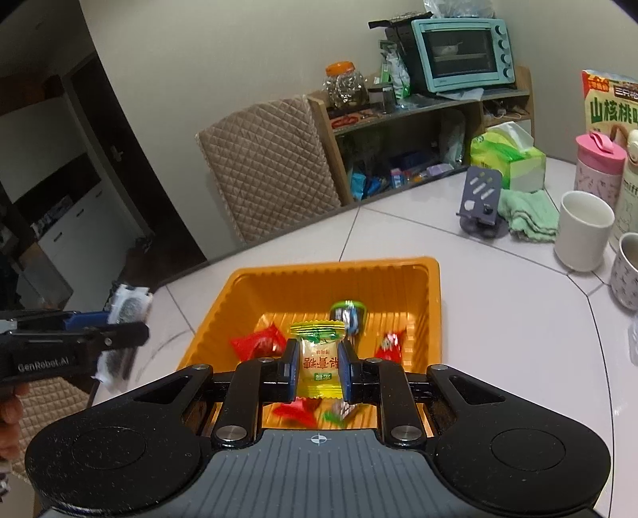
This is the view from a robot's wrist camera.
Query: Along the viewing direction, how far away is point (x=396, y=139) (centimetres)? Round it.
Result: 126 centimetres
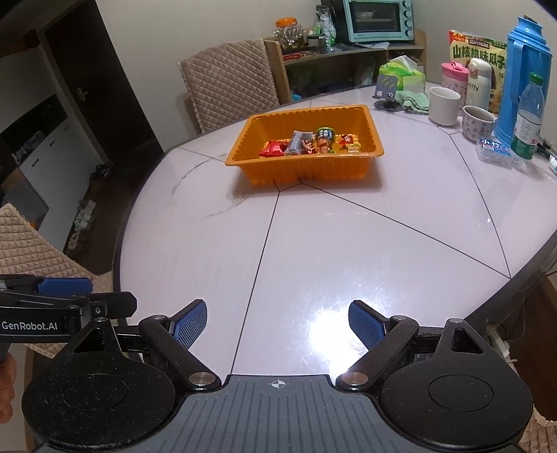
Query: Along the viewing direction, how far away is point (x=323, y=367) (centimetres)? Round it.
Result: 27 centimetres
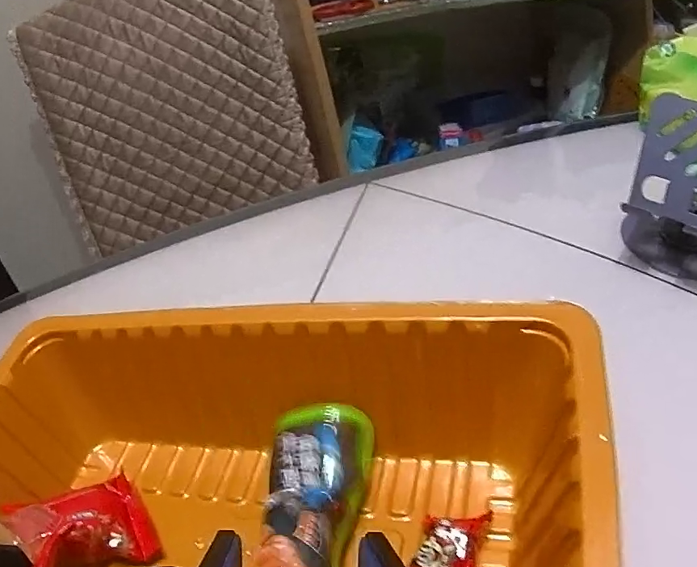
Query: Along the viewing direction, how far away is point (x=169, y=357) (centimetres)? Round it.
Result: 27 centimetres
